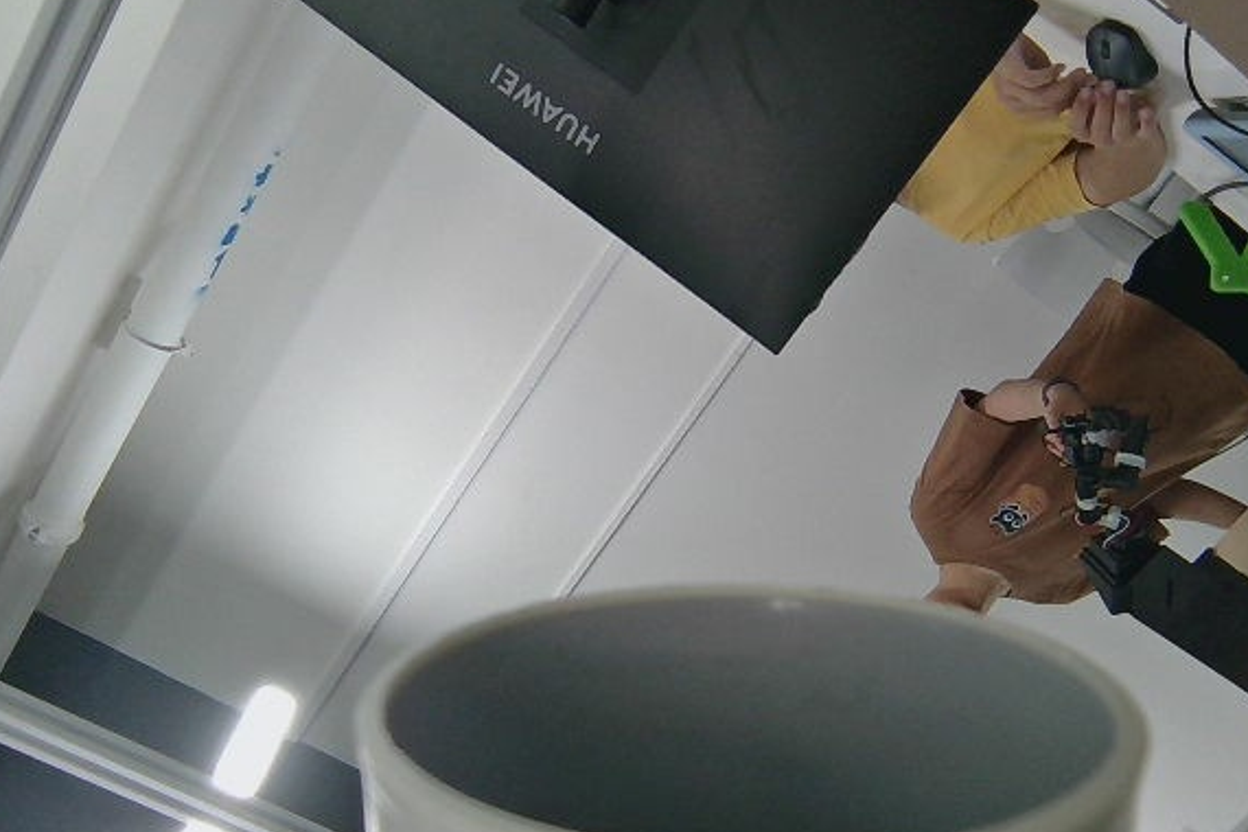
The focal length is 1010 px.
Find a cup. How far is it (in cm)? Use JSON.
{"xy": [695, 789], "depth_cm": 15.1}
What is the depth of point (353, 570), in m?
2.91
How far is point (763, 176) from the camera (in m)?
0.78
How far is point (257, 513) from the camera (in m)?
2.84
